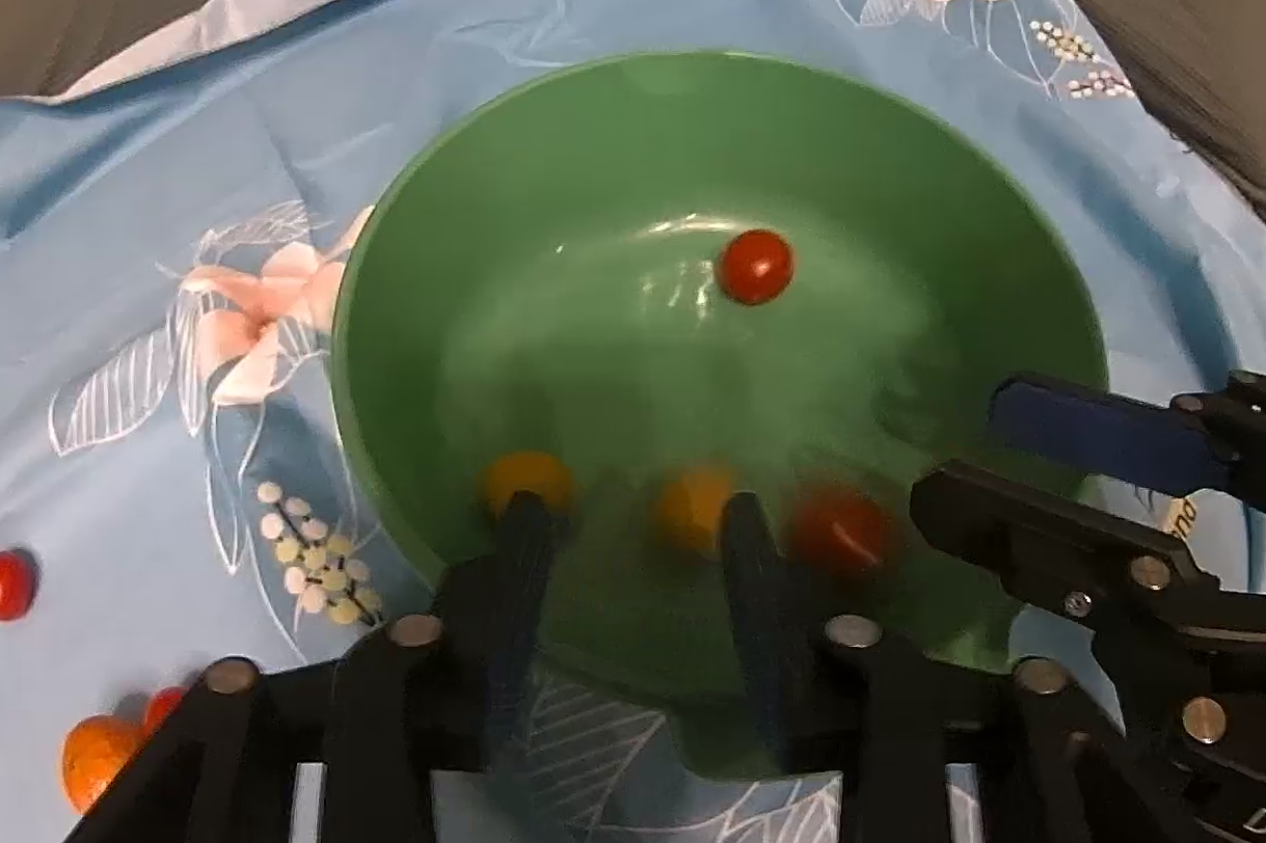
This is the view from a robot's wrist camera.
The position of the sharp red tomato at (x=756, y=267), relative to the green bowl at (x=855, y=156) in the camera's left/right, up/down and forward/back directions, is 1.4 in left, 1.6 in down and 0.5 in forward.
To place the sharp red tomato at (x=756, y=267) at the cloth at (x=128, y=260), the robot would have to move it horizontally to the left in the image.
